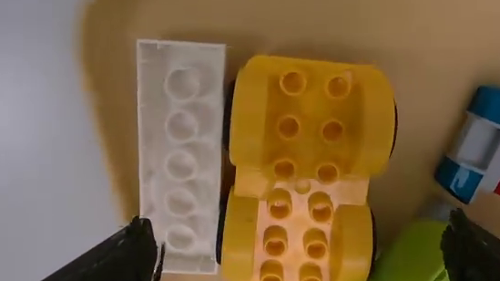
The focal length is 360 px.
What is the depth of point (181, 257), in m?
0.148
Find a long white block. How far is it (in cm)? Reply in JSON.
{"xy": [182, 151], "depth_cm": 13.8}
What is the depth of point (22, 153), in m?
0.151
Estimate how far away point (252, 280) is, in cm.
13.6
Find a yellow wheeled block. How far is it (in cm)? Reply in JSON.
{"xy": [313, 110], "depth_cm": 12.8}
